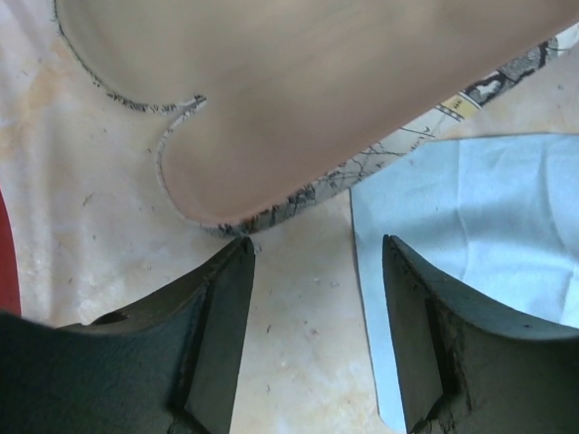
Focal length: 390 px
Relative to my gripper, is the light blue cloth square at pixel x=490, y=216 on the left or the right?
(A) left (B) right
(B)
how far do the fingers have to go forward to get to the light blue cloth square at pixel x=490, y=216
(A) 3 centimeters (B) 20 centimeters (C) 6 centimeters (D) 10 centimeters
(A)
